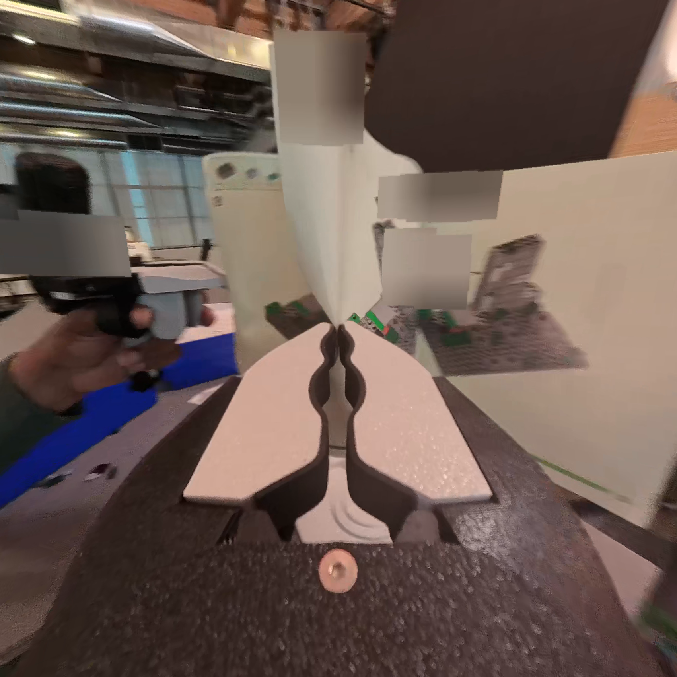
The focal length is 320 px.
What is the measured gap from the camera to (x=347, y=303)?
0.135m

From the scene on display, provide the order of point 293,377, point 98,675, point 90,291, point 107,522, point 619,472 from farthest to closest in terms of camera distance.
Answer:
point 90,291
point 619,472
point 293,377
point 107,522
point 98,675

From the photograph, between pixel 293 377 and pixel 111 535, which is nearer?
pixel 111 535

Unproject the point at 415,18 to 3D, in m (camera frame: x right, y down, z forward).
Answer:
(0.081, -0.337, 0.349)

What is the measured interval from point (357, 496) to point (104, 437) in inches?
23.59

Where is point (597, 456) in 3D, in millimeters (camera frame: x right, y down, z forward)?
(126, 58, 154)

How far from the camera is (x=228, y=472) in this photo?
0.222ft

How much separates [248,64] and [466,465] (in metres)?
4.386

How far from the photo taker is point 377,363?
10.2 cm

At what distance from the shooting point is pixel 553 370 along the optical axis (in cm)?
17.6

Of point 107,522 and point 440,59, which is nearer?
point 107,522

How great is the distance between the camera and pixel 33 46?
13.219 feet

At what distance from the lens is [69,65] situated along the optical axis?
4.269 m

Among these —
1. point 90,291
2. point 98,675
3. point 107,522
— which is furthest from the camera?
point 90,291

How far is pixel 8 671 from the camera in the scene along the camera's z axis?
22.9 cm

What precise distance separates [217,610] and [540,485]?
0.063 meters

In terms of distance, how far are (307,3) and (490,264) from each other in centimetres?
489.9

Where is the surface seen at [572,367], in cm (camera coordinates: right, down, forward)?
(12.4, 1.6, 17.0)

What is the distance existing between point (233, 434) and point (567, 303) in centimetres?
18.7

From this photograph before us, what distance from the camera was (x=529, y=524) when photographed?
0.058 metres

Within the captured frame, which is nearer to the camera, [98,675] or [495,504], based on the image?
[98,675]

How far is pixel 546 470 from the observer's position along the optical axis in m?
0.168

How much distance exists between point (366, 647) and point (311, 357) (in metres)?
0.073
